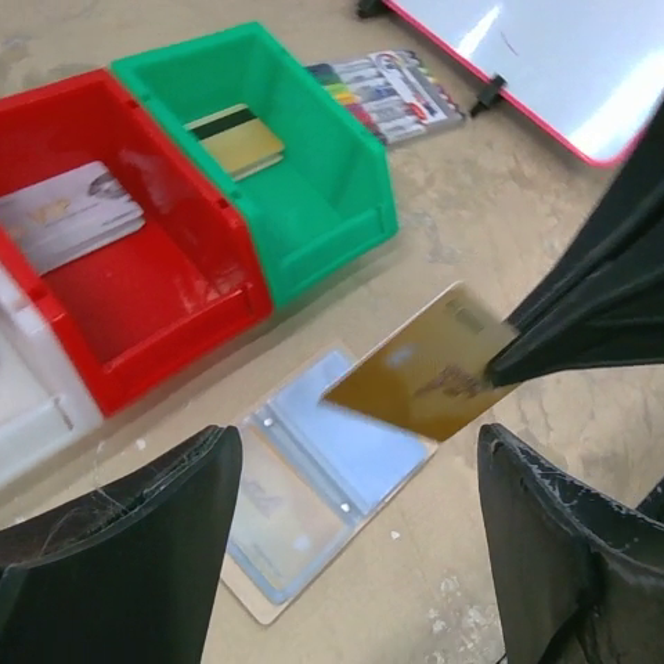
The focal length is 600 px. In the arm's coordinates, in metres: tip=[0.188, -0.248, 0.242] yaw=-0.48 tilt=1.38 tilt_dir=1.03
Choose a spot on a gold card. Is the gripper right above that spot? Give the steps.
Gold card: pixel (417, 386)
Where the gripper would land: (251, 576)
Error right in the image ≈ 0.026 m
Error up in the image ≈ 0.030 m
Image right, in the arm's axes = (cos(yaw), sin(yaw)) = (cos(-0.48), sin(-0.48)) = (0.887, -0.462)
Image up, in the arm's axes = (-sin(yaw), cos(yaw)) = (0.462, 0.887)
Move = error right × image right + error up × image up = 0.026 × (0.887, -0.462) + 0.030 × (0.462, 0.887) = (0.037, 0.015) m
Goal = tip + move = (0.188, -0.248) + (0.037, 0.015) = (0.225, -0.233) m
Length of the move = √(0.037² + 0.015²) = 0.040 m
Lined up (within 0.02 m)? 0.040 ≥ 0.02, so no
